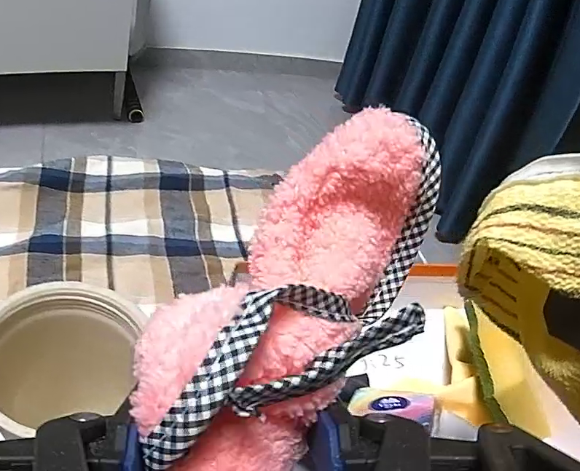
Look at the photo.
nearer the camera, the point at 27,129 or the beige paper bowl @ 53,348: The beige paper bowl @ 53,348.
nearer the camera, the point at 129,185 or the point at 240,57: The point at 129,185.
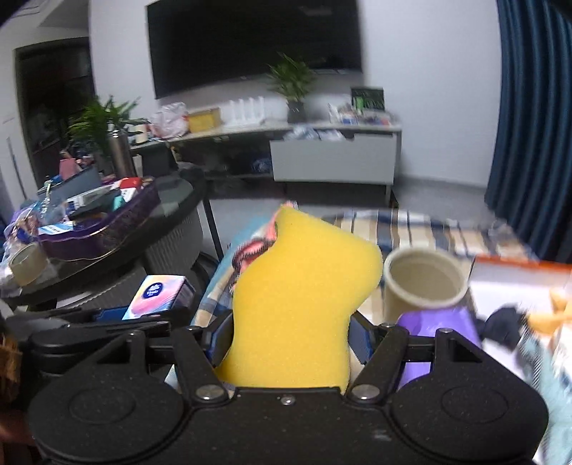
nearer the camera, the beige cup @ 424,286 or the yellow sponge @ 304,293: The yellow sponge.
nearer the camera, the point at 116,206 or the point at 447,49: The point at 116,206.
